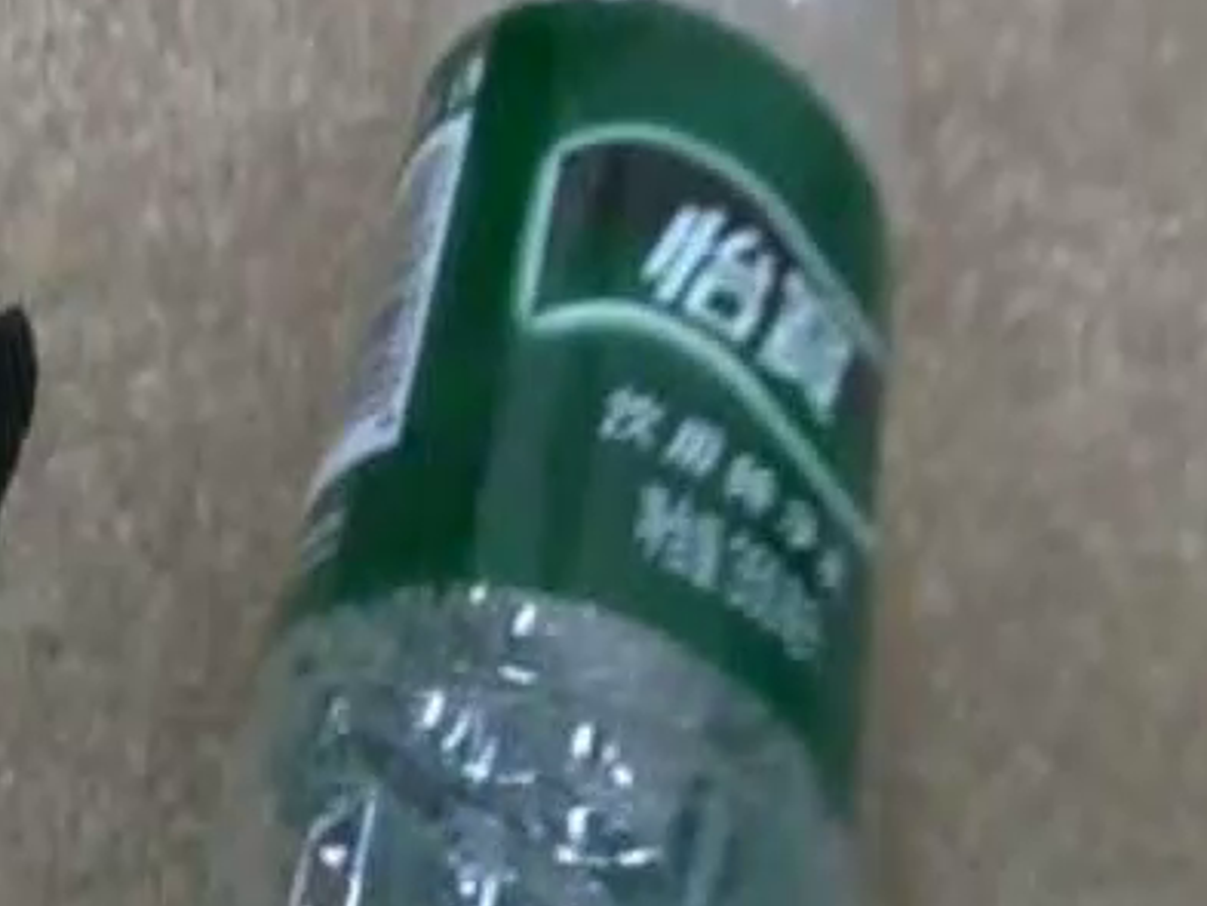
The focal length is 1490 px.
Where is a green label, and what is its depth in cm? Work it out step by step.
Position in the image: (618, 360)
Endpoints: (591, 602), (748, 40)
Apparent span = √((748 − 591)² + (602 − 40)²) = 584 px
Real span ≈ 5.4 cm
Distance from the camera = focal length × real span ÷ apparent span = 1490 × 5.4 ÷ 584 = 13.8 cm
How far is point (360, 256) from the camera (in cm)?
20.7
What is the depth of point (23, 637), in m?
0.180
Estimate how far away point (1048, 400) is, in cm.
21.9
